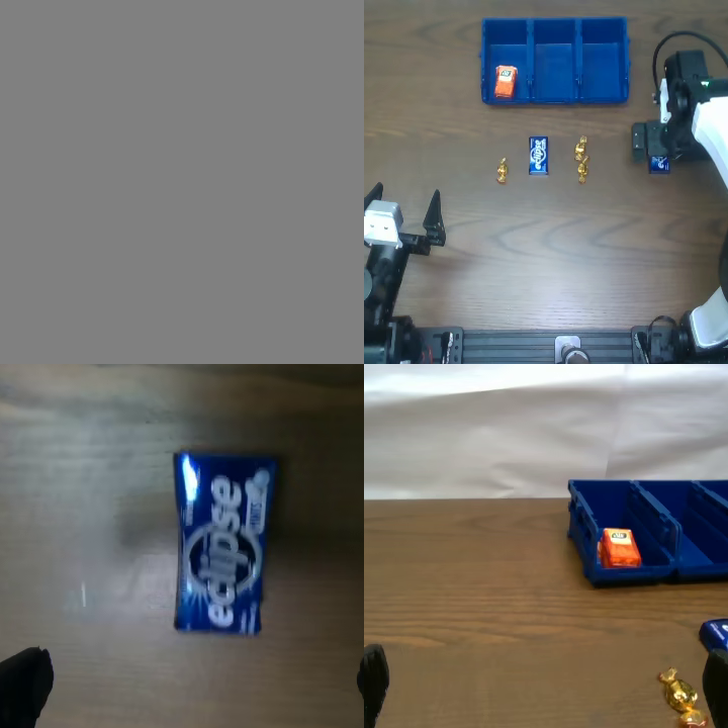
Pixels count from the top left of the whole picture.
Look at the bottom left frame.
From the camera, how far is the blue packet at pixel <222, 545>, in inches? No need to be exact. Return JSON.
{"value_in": 5}
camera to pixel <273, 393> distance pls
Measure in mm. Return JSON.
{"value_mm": 128}
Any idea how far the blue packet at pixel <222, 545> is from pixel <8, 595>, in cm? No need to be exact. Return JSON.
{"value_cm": 11}
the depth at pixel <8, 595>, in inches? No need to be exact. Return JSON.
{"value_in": 7}
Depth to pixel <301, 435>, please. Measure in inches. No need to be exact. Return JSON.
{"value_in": 5}
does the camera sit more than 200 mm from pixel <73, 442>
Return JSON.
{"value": false}
